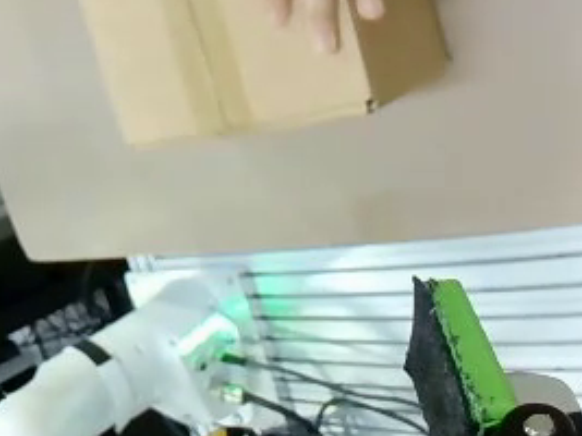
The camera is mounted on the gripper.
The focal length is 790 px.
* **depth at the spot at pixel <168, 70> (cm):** 56.9
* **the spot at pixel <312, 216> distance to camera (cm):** 68.5
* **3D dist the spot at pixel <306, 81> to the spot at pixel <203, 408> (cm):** 61.6
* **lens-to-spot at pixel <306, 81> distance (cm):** 49.2
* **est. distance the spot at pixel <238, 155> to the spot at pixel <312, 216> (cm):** 8.9
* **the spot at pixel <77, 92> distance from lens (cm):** 82.7
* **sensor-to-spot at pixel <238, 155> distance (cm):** 71.1
